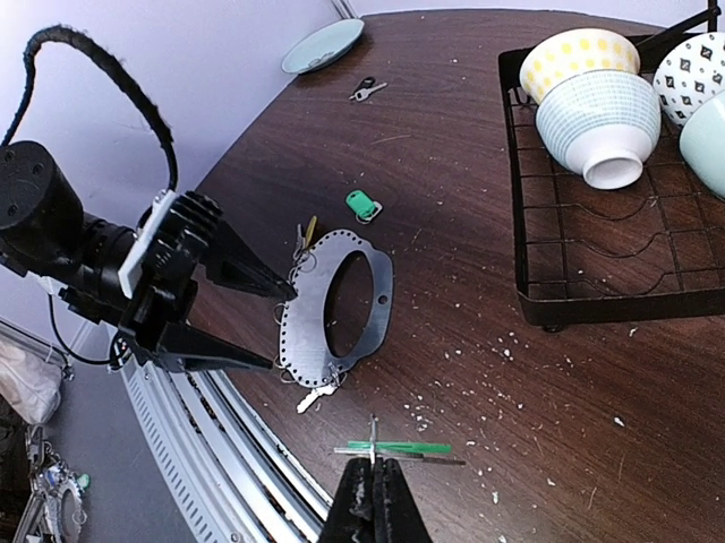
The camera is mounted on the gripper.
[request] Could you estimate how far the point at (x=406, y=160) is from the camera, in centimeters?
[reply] around 44.1 cm
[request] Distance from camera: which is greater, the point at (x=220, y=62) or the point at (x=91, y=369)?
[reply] the point at (x=220, y=62)
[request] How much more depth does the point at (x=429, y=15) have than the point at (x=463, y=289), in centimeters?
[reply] around 29.0 cm
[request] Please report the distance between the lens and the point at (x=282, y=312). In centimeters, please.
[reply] around 40.9 cm
